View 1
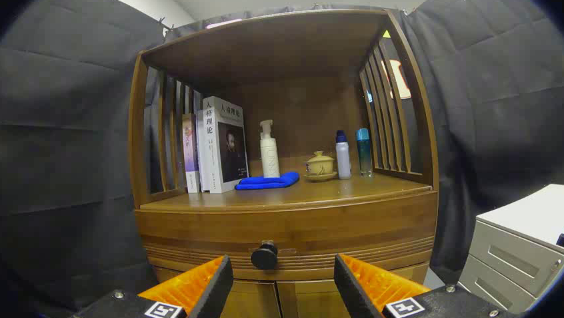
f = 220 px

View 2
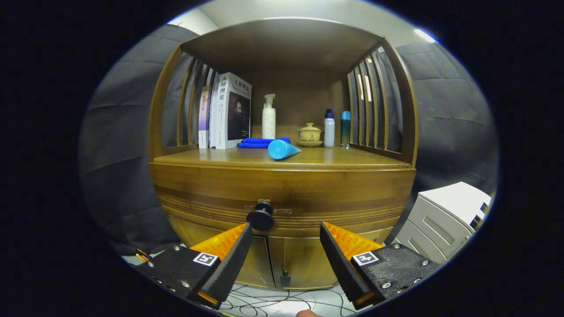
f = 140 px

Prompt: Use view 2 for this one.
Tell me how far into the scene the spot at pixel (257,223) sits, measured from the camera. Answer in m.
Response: 0.173

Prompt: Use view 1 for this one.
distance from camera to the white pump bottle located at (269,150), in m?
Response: 0.565

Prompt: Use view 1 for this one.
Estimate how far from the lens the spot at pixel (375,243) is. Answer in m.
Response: 0.272

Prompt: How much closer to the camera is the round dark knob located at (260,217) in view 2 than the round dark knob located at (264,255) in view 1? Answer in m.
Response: 0.096

